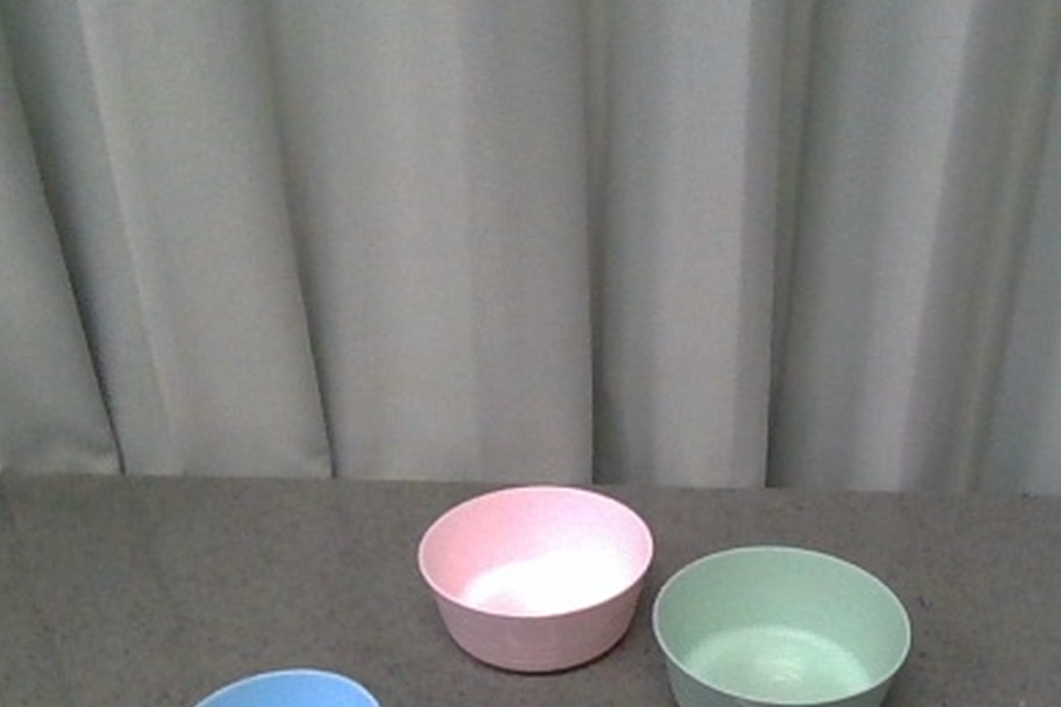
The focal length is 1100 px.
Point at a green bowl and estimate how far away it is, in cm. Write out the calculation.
Location: (785, 639)
Endpoints: (664, 652), (906, 652)
Size in pixels = 906 - 664 = 242 px
Actual size ~ 11.5 cm
Depth = focal length * actual size / size in pixels = 1100 * 11.5 / 242 = 52.3 cm
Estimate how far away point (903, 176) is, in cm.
62.8
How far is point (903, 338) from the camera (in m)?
0.672
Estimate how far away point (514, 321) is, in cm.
65.5
